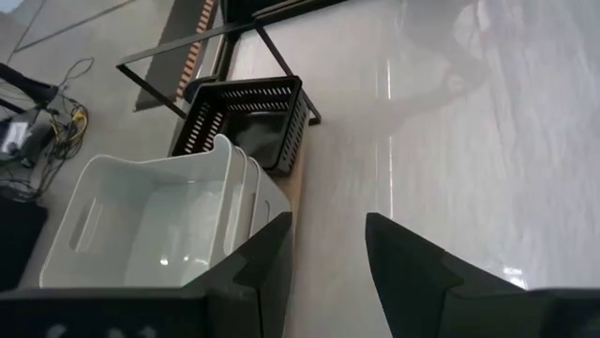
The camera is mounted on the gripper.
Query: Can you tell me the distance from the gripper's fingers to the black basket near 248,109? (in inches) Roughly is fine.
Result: 14 in
